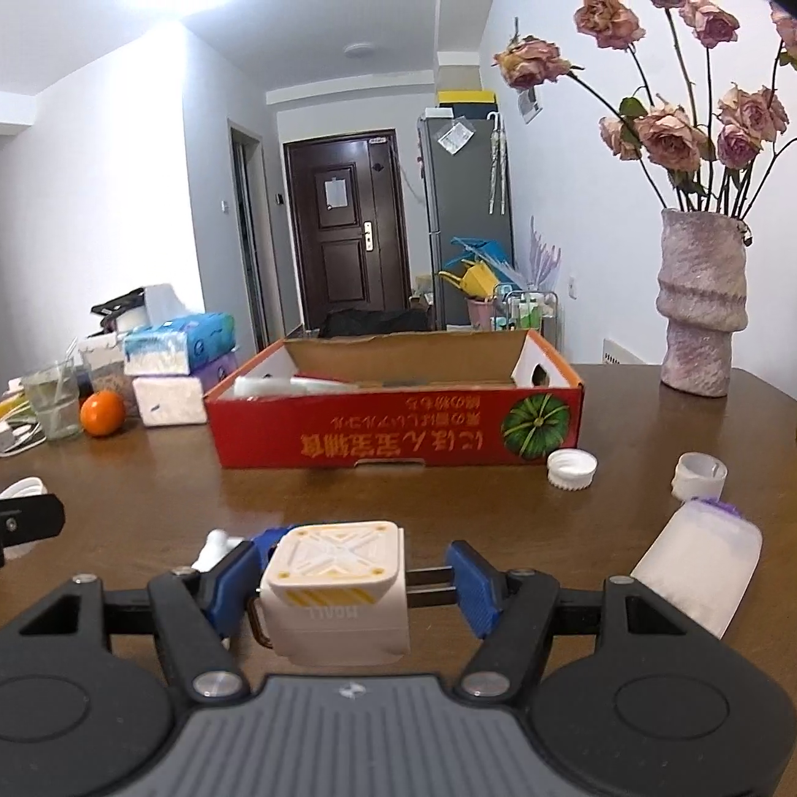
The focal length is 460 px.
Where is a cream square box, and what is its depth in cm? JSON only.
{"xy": [337, 588], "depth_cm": 11.1}
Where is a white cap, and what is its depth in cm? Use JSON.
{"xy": [571, 469], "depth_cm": 33.0}
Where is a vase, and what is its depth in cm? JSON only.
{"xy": [702, 306], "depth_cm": 42.4}
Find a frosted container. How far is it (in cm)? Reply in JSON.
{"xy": [699, 570], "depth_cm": 18.0}
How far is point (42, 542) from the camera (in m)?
0.327
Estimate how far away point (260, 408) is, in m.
0.384
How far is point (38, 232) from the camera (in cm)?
250.8
